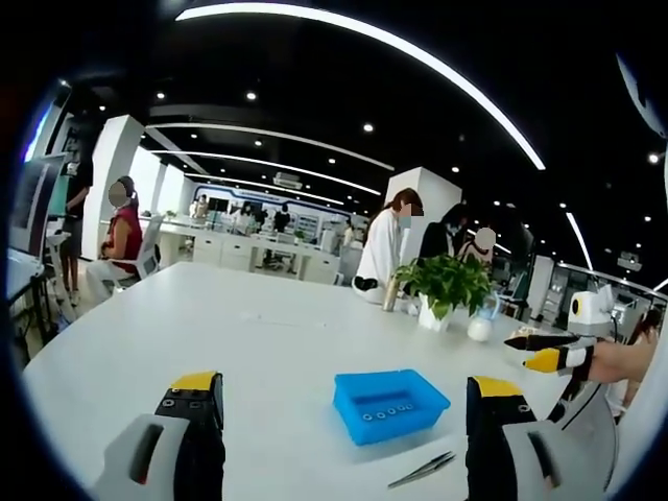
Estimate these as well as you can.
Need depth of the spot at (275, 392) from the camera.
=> 31.9 cm
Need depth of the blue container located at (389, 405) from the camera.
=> 34.4 cm
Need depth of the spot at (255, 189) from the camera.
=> 503.6 cm
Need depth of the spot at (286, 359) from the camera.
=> 43.1 cm
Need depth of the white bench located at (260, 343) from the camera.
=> 46.4 cm
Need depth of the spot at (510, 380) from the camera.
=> 45.9 cm
